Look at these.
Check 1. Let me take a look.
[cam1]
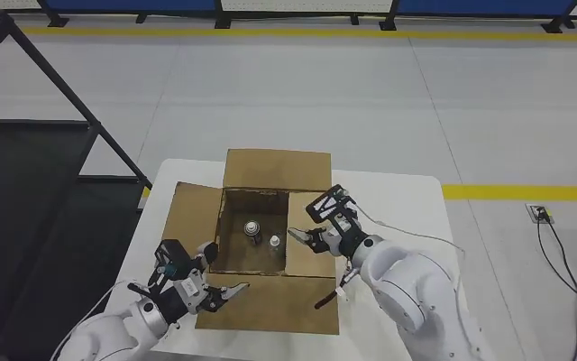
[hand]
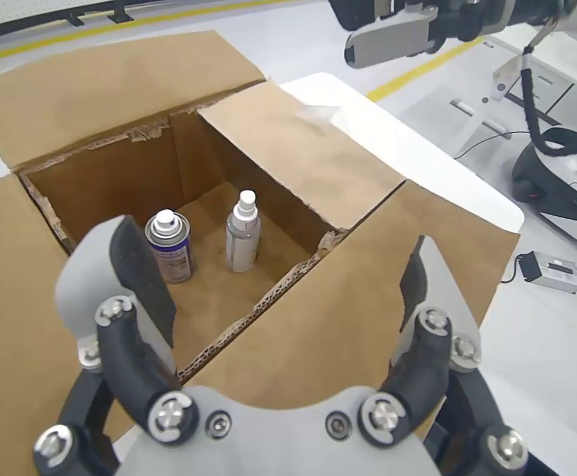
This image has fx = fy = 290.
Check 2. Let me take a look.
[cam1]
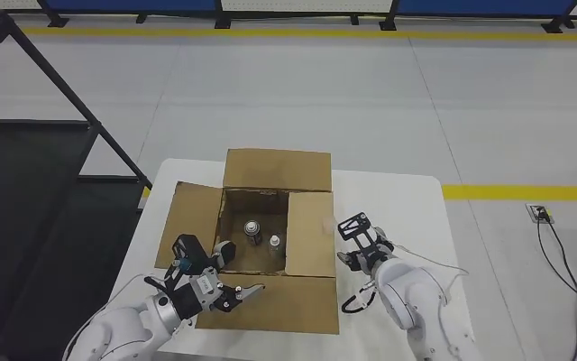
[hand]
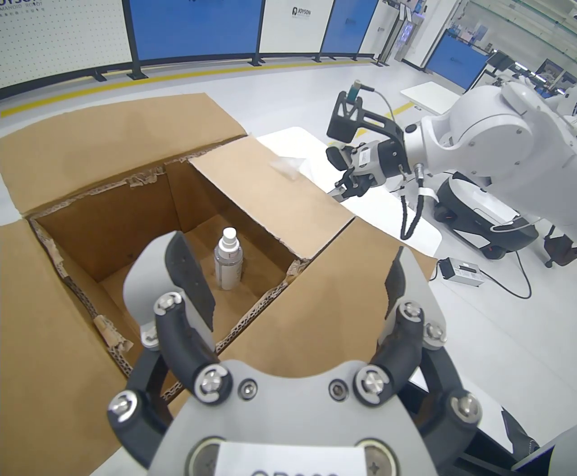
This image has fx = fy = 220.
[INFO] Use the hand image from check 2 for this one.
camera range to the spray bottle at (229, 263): 0.289m.
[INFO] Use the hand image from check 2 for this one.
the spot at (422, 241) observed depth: 0.568m.
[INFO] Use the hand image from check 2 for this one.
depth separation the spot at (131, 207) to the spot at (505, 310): 1.017m.
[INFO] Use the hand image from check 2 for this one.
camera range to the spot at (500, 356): 1.102m.
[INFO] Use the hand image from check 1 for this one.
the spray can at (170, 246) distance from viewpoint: 0.283m.
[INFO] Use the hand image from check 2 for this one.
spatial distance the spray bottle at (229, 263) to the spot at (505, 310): 1.822m.
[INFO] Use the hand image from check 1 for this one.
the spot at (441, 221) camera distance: 0.276m.
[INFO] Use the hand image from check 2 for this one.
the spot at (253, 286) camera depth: 0.372m.
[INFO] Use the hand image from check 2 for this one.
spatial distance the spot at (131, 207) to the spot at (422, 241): 0.633m.
